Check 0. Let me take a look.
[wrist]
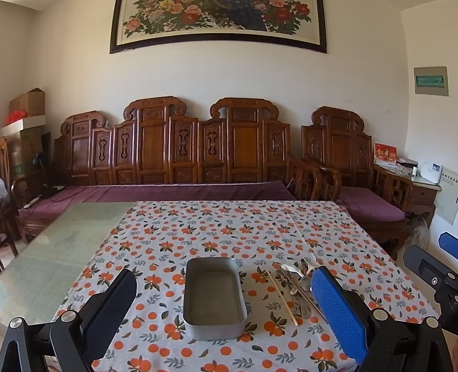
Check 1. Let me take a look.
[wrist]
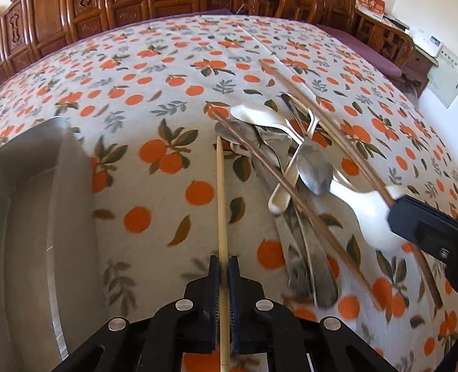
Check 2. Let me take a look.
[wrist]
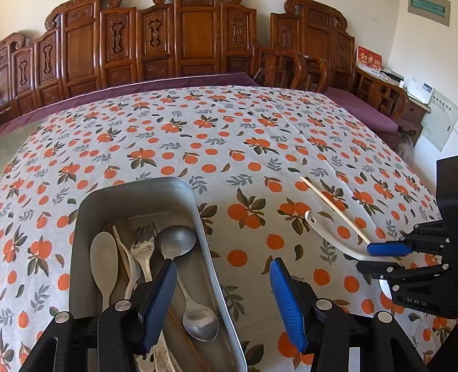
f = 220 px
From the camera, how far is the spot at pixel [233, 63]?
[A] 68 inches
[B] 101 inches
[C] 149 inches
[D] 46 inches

D

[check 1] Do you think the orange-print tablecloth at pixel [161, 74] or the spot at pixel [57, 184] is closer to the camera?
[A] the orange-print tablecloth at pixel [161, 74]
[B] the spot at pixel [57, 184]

B

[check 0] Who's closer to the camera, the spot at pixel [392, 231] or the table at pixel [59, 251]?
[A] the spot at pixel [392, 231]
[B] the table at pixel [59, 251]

B

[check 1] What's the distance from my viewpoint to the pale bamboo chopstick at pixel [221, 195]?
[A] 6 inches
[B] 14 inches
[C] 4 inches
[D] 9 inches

A

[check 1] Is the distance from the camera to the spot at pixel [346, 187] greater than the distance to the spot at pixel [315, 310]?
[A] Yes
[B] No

A

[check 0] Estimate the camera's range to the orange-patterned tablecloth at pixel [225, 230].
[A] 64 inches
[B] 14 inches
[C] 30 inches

C

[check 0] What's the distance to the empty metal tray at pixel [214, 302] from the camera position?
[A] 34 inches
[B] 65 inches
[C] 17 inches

C

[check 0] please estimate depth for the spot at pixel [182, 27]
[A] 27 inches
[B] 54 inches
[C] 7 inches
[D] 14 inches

B

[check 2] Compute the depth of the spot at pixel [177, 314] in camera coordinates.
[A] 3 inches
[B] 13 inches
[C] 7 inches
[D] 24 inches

C

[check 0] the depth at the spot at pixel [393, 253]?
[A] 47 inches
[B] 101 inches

A

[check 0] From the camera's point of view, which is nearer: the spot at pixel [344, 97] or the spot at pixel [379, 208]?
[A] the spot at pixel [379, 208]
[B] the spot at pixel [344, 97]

A

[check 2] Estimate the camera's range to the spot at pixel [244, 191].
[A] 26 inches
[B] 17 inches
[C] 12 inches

C

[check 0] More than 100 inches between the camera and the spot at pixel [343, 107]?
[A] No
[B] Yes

A

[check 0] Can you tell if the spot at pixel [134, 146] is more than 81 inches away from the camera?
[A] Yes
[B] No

B

